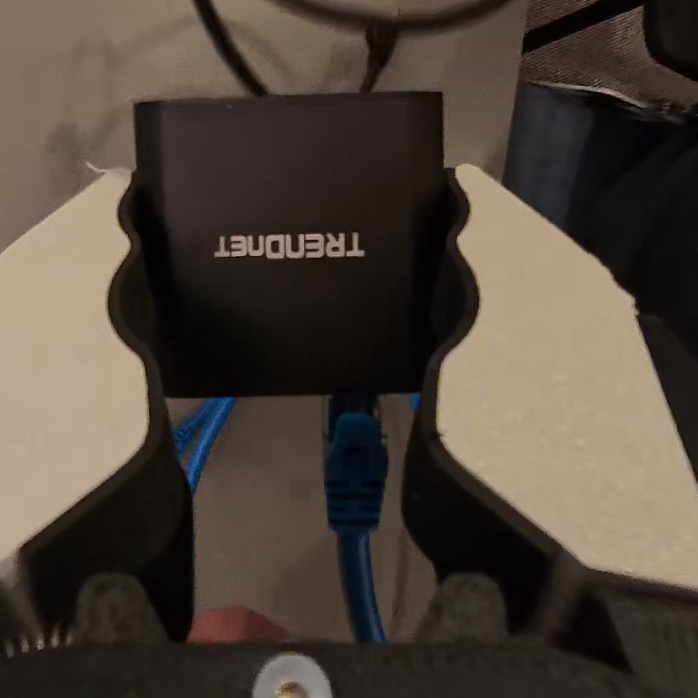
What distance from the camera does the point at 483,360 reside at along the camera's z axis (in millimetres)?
86

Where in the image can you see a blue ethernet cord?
(354, 479)

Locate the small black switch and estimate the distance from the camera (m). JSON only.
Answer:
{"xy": [288, 261], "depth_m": 0.111}

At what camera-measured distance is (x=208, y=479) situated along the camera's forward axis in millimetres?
330

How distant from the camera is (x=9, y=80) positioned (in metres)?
0.277

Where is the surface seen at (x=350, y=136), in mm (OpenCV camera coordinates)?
(0, -35, 107)

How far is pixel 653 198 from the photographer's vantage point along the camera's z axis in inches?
14.89

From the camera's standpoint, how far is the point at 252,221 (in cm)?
10.9

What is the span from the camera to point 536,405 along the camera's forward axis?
3.18 inches

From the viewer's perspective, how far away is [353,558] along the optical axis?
0.136m

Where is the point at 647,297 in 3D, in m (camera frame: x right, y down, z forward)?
(0.154, -0.031, 0.368)

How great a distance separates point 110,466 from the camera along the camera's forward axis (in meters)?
0.071
